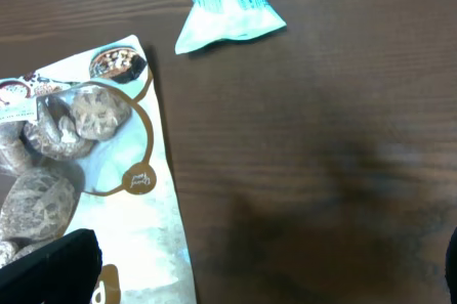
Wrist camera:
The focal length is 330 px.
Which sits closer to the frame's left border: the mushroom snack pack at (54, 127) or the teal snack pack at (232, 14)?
The mushroom snack pack

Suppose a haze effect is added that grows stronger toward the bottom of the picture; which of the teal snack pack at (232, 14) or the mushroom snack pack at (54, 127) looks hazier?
The mushroom snack pack

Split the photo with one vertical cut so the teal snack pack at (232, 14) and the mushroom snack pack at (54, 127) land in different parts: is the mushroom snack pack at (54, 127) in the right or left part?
Left

